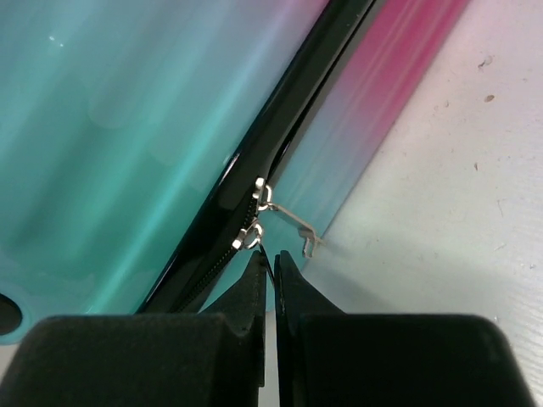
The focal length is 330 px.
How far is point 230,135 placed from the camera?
121mm

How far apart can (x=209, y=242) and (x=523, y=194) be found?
178 millimetres

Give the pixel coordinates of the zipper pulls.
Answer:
[257,193]

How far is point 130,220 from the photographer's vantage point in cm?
11.5

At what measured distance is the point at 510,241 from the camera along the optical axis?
183mm

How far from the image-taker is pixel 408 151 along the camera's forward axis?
0.758ft

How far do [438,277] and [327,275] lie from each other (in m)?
0.072

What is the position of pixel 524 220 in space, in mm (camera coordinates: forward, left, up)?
(183, -141, -10)

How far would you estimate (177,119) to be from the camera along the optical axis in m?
0.109

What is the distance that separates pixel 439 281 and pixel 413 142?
0.096m

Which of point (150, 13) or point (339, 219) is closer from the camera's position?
point (150, 13)

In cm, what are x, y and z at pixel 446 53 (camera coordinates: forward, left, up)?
(23.8, -12.6, 10.8)

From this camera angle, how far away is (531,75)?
8.03 inches

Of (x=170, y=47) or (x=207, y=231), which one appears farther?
(x=207, y=231)

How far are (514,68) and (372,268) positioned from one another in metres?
0.158

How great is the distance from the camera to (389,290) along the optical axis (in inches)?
8.28

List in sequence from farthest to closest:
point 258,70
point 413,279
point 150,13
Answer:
point 413,279 > point 258,70 > point 150,13

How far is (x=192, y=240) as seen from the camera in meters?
0.130
